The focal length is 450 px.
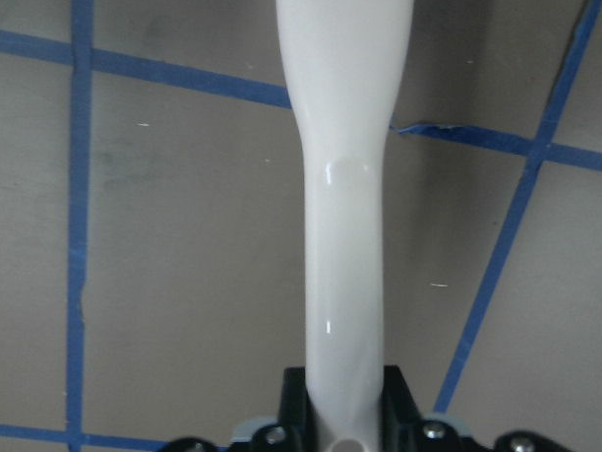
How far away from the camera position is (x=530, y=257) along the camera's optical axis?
0.269 meters

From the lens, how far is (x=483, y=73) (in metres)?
0.228

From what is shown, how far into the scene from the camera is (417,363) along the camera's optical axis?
29.4 cm

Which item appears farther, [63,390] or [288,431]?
[63,390]

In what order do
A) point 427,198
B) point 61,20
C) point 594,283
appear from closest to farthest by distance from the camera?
point 61,20
point 427,198
point 594,283

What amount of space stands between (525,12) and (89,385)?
1.065 feet

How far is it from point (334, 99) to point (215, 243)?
0.149 m

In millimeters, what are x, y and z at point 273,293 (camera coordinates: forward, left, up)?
(271, 16, -40)

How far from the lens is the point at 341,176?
0.130 m

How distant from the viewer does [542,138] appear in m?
0.242

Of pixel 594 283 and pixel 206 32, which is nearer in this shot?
pixel 206 32

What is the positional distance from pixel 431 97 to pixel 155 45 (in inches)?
5.44

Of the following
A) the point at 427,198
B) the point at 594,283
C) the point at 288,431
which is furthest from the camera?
the point at 594,283

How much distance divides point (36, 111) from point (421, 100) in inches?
7.58

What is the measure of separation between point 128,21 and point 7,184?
10.7 centimetres

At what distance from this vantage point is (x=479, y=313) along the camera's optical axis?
282 millimetres

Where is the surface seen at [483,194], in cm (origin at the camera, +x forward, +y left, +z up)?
(25.3, -10.2, 1.8)

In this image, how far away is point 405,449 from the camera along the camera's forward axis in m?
0.117

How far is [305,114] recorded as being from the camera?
0.131 metres

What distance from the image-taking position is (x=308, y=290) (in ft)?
0.445

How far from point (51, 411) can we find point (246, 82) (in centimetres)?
24.2

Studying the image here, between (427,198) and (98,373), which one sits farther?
(98,373)

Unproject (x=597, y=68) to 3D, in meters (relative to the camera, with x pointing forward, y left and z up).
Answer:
(0.229, -0.152, 0.081)
